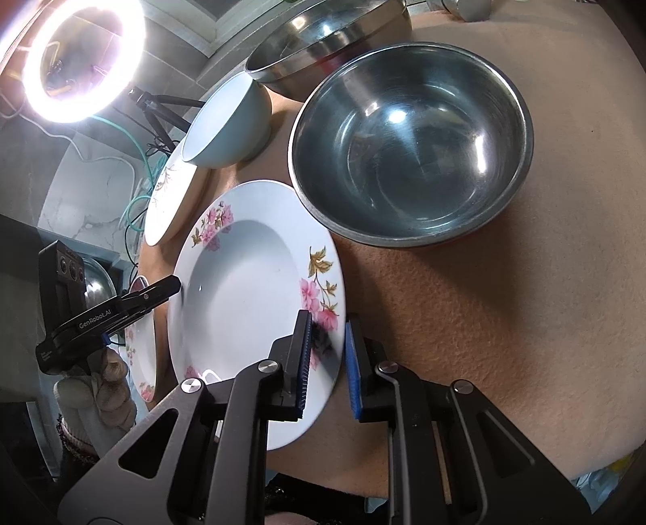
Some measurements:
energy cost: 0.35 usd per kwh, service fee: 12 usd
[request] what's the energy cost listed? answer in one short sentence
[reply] the energy cost is 0.35 usd per kwh.
[request] Is the point at (411, 141) in front of pixel (153, 269), as seen from the camera?
[reply] Yes
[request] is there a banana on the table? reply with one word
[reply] no
[request] Could you estimate how far pixel (458, 217) is from the camera (centimetres)? Roughly is fine.
[reply] 10 cm
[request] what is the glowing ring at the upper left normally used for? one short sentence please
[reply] it's a ring light, used to give even lighting for photos or video.
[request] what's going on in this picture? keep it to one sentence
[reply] a black gripper reaches toward a white floral plate on a brown surface with metal bowls and other dishes, while a gloved hand and a lit ring light are visible on the left.
[request] From the camera, how far is the larger steel bowl at (323, 44) (centimetres)? Roughly is fine.
[reply] 11 cm
